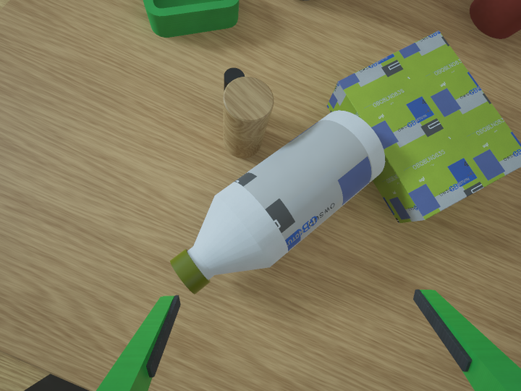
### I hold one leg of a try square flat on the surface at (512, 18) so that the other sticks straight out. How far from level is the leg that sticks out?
5 degrees.

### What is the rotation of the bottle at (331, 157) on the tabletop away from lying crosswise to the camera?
39 degrees.

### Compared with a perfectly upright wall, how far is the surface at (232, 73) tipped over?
90 degrees.

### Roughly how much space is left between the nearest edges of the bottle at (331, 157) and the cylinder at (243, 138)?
2 cm.

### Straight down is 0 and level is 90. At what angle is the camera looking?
16 degrees.

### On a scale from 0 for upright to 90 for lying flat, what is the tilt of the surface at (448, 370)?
90 degrees.

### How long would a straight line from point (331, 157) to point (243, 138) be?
7 cm.

